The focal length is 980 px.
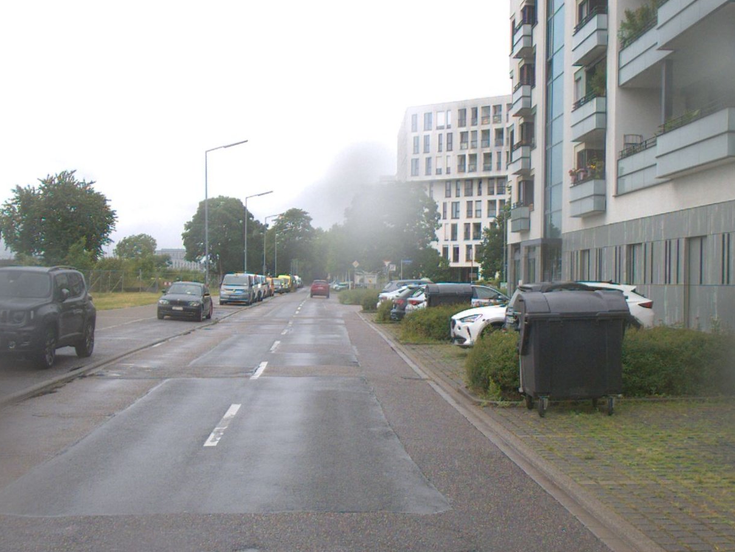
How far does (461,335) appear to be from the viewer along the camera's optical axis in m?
21.0

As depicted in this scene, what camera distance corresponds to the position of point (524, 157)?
156ft

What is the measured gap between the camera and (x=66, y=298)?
1753 cm

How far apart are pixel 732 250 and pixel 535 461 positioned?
16.9 metres

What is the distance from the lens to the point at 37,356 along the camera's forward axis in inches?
644

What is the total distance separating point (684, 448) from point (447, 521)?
14.4ft

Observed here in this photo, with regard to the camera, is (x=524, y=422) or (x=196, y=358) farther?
(x=196, y=358)

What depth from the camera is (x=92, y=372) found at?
57.0 feet

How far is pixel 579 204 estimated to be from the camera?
36702 millimetres

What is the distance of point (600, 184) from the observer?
34870 mm

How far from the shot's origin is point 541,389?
12049 mm

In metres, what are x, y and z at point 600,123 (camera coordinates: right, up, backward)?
(8.27, 5.16, -34.97)

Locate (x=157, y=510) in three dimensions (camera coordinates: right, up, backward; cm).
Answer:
(-146, -155, -680)

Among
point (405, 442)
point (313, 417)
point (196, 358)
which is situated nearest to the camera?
point (405, 442)

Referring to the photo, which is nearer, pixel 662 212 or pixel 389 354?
pixel 389 354

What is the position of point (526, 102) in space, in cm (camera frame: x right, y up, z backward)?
(770, 800, -4767)

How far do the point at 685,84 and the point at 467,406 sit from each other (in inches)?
869

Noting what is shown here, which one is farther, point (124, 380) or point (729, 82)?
point (729, 82)

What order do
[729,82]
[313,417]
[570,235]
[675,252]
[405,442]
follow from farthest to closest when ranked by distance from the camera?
1. [570,235]
2. [729,82]
3. [675,252]
4. [313,417]
5. [405,442]

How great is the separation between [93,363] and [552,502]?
43.4 ft

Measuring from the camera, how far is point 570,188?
132 ft

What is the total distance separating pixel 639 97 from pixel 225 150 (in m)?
26.7

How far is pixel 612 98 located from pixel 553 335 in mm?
24000
